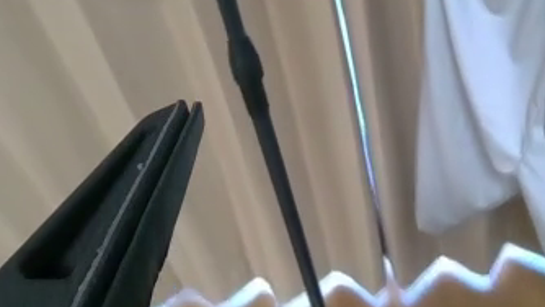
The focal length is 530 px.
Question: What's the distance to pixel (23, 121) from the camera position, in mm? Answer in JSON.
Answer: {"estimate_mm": 1035}

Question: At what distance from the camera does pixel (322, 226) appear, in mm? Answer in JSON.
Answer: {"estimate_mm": 1217}

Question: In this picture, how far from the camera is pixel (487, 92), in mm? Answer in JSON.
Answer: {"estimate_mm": 686}

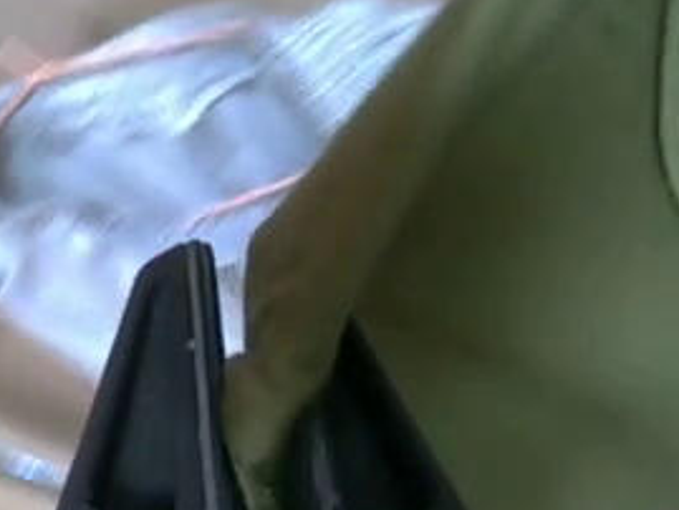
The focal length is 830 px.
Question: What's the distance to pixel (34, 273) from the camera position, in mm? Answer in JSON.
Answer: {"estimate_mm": 539}

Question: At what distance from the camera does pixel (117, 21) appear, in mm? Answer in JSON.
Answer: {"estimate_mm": 719}

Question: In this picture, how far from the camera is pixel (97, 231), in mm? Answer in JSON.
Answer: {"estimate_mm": 504}

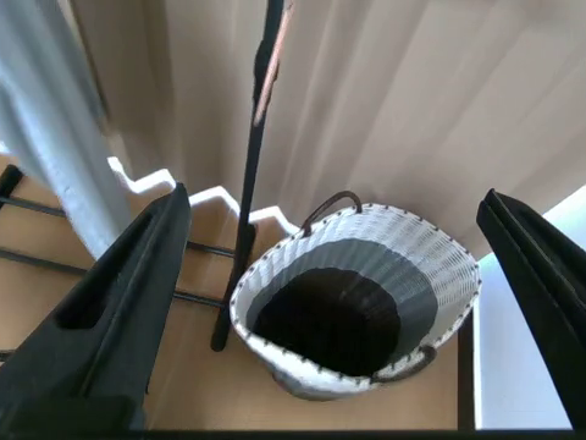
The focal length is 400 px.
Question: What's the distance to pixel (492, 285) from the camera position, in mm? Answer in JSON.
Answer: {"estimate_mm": 1053}

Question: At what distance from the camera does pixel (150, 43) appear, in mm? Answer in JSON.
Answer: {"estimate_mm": 858}

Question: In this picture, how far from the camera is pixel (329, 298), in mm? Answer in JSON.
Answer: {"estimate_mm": 1119}

